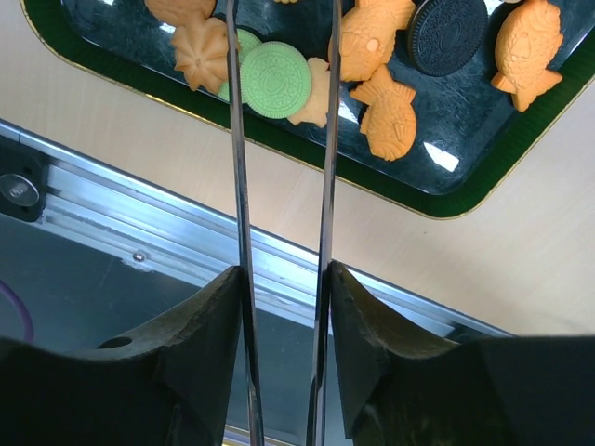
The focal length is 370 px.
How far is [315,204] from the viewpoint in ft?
0.98

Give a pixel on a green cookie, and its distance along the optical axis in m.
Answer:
(275, 80), 0.219 m

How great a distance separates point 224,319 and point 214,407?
0.075 feet

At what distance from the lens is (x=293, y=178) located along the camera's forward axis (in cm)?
28.5

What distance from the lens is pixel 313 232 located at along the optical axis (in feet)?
1.03

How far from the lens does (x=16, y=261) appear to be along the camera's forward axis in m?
0.35

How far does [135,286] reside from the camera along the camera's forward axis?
36.0cm

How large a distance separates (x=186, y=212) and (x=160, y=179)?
0.03 meters

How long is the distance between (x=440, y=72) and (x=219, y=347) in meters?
0.20

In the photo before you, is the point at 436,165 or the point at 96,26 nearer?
the point at 96,26

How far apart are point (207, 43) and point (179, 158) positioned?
0.10 metres

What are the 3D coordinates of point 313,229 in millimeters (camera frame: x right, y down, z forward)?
(12, 3, 313)

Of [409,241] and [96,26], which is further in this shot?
[409,241]

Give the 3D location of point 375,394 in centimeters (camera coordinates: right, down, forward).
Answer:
(1.1, 2.5, 5.5)

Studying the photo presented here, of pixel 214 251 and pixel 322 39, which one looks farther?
pixel 214 251

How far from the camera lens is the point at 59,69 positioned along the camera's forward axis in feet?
0.79

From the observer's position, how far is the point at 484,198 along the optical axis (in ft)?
0.86

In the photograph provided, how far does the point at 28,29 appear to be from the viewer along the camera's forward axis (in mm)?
228
